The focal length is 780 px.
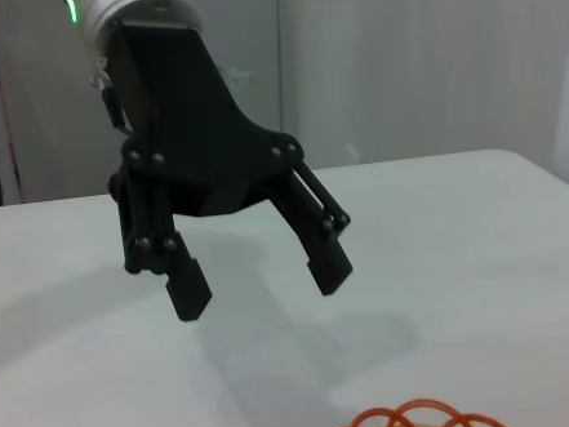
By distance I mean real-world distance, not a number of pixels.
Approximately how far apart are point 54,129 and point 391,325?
5.182ft

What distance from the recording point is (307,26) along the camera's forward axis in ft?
6.012

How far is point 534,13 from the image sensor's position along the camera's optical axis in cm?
93.5

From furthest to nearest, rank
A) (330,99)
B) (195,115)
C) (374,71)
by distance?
(330,99) > (374,71) > (195,115)

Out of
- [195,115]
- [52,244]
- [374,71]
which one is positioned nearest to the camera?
[195,115]

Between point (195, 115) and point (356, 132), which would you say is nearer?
point (195, 115)

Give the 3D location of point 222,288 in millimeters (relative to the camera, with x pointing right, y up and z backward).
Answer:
(-49, -59, -611)

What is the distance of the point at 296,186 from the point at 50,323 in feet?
0.927

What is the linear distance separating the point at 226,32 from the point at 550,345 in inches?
65.85

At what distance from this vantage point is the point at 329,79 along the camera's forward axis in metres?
1.725

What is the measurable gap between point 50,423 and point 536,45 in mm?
722

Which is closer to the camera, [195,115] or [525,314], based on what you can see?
[195,115]

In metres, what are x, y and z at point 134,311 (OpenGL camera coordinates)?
(-0.111, -0.073, -0.580)

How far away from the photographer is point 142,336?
1.807 ft

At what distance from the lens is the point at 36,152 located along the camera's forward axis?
2.007 meters

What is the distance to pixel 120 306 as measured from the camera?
585 mm

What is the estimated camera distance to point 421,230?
27.83 inches

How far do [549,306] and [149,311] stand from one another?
30.1 cm

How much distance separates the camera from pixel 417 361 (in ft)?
1.736

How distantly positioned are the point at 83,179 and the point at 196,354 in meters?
1.597

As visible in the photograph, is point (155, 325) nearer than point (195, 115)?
No

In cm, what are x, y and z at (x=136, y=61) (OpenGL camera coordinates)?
(-6.7, 6.9, -35.7)

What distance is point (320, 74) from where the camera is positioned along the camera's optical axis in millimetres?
1784
